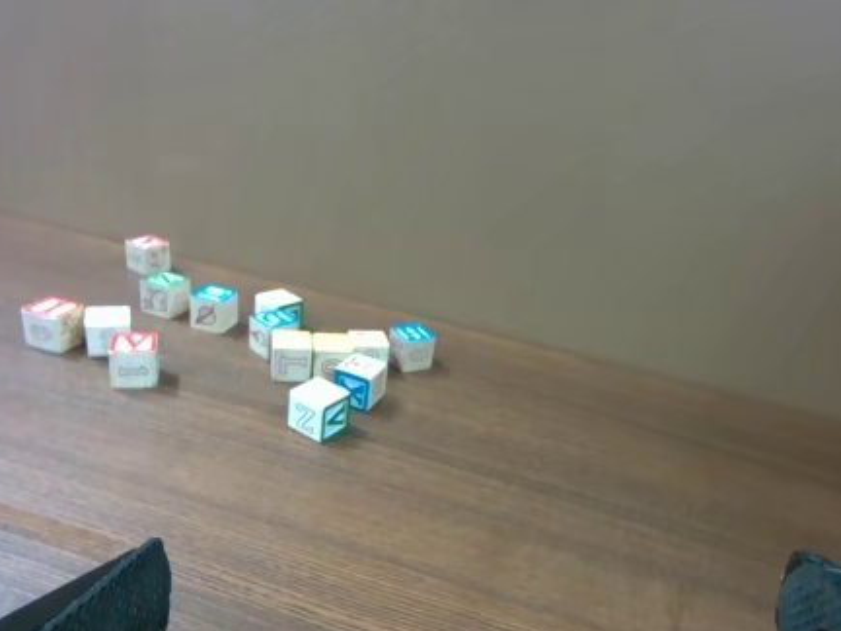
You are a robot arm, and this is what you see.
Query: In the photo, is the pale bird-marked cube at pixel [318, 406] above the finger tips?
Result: yes
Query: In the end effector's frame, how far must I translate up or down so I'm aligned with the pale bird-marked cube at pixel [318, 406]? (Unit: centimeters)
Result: down by 13.8 cm
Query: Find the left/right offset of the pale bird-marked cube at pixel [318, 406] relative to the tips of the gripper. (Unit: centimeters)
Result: left by 10.6 cm
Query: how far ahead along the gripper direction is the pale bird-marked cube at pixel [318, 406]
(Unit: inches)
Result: 11.6 in
